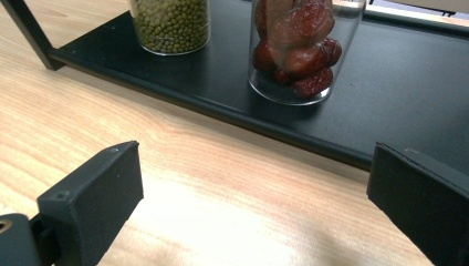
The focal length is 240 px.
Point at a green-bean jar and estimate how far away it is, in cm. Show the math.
Pixel: (172, 21)
Edges: (135, 27), (209, 27)
Apparent span = 209 - 135 = 74 px
Physical span ≈ 6.0 cm
Distance from the camera = focal length · physical span / apparent span = 240 · 6.0 / 74 = 19.5 cm
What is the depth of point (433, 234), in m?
0.07
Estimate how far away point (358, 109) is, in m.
0.16
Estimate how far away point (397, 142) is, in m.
0.14
